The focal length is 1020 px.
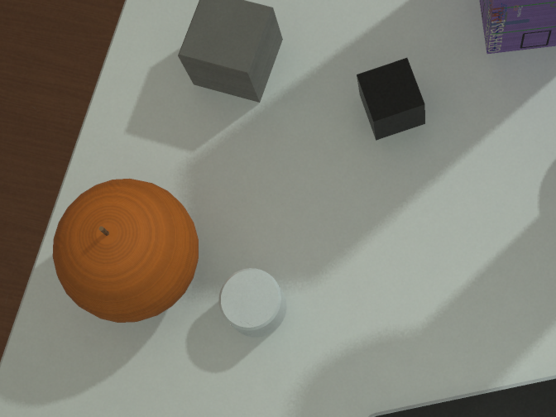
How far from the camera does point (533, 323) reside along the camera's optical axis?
57.6cm

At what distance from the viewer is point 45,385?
1.988ft

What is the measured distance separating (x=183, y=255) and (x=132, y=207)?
1.50 inches

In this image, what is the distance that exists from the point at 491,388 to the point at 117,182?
0.777 feet

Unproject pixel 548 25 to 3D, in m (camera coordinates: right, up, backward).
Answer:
(0.158, 0.107, -0.592)

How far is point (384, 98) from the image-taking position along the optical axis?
594 mm

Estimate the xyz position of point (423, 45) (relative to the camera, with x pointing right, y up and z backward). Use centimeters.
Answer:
(9.0, 10.1, -63.3)

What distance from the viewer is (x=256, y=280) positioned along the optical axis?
0.579m

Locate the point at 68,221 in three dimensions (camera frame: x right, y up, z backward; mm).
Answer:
(-114, -7, -560)

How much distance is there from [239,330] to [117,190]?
105mm

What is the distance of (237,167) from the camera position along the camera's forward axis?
2.060ft

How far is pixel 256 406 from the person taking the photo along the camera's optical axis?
0.585 m

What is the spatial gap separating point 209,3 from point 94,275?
0.590ft

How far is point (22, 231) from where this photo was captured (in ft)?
5.051

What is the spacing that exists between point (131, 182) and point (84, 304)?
2.82 inches

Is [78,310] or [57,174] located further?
[57,174]

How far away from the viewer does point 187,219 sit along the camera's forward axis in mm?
573

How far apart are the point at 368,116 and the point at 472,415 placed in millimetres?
186

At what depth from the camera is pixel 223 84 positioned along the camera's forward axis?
628 millimetres
